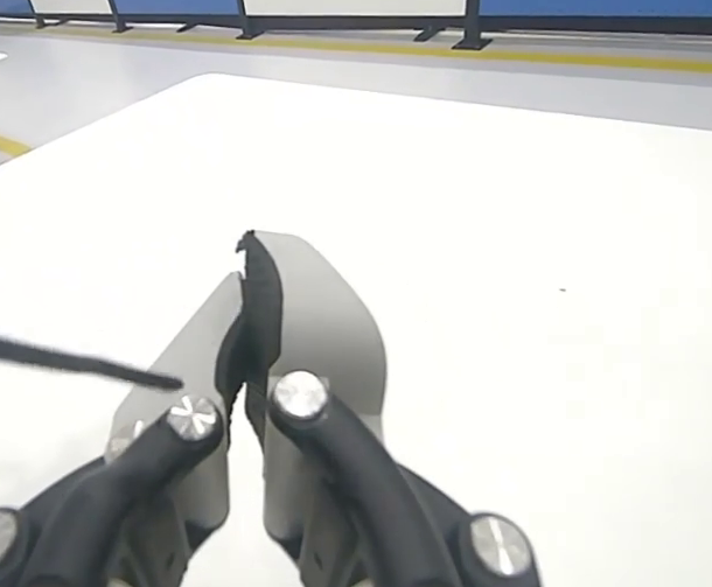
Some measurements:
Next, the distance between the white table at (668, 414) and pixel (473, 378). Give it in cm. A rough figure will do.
8
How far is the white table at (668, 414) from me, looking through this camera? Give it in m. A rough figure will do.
0.25
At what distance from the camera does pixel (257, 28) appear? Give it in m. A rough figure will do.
2.83
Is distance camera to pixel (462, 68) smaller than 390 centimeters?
yep
